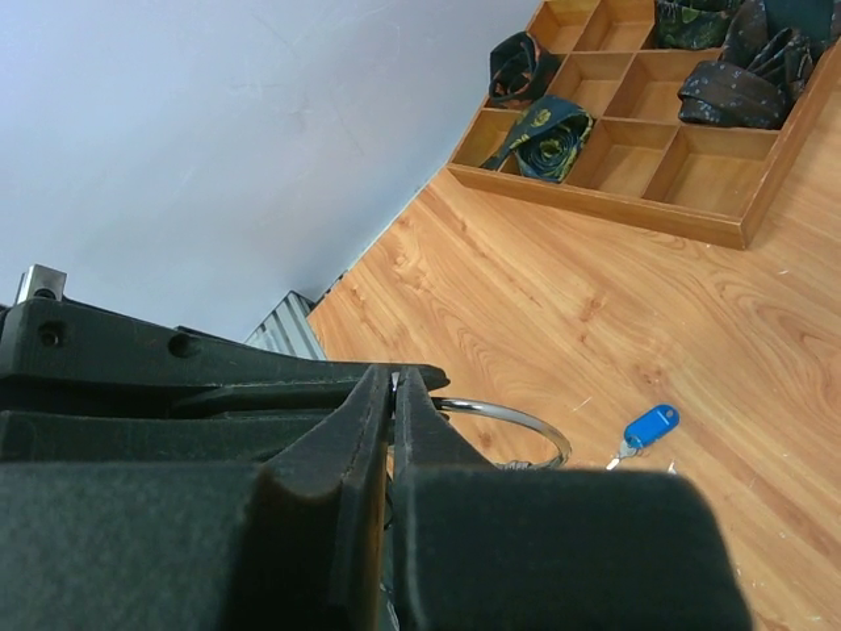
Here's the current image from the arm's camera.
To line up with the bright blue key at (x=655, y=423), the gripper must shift right.
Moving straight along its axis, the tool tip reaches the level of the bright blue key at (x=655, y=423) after 0.125 m.
